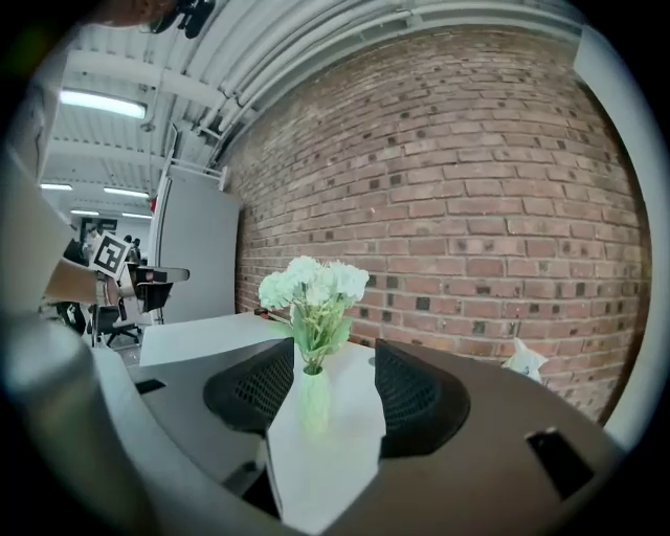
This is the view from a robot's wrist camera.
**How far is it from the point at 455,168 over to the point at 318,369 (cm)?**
62.5 cm

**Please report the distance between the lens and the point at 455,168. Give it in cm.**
37.3 cm

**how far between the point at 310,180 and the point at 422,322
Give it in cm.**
75.1 cm

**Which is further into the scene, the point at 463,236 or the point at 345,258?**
the point at 345,258

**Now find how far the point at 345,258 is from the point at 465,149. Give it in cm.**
56.2 cm

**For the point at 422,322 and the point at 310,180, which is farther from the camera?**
the point at 310,180

